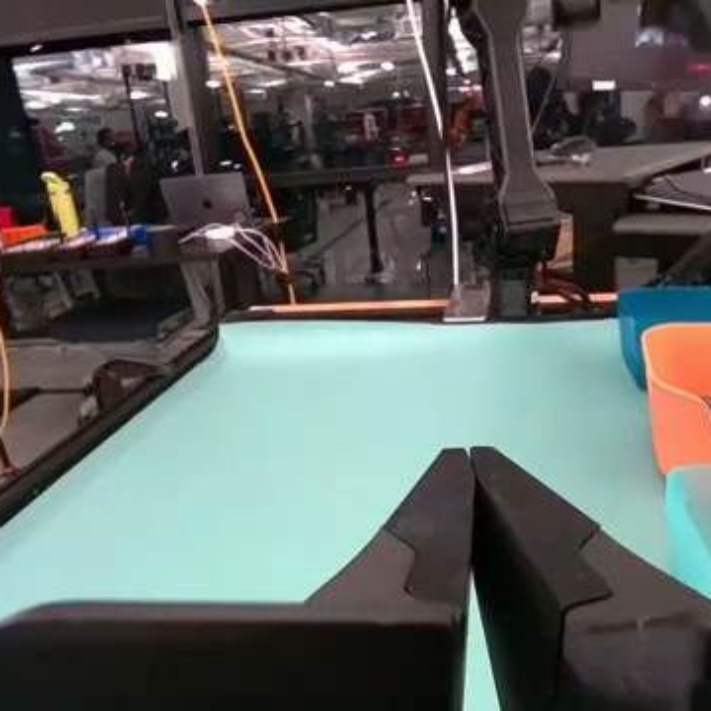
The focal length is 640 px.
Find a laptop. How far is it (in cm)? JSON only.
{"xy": [208, 198], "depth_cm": 237.3}
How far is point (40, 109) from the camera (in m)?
3.449
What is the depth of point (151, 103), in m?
3.437
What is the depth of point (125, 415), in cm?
60.7
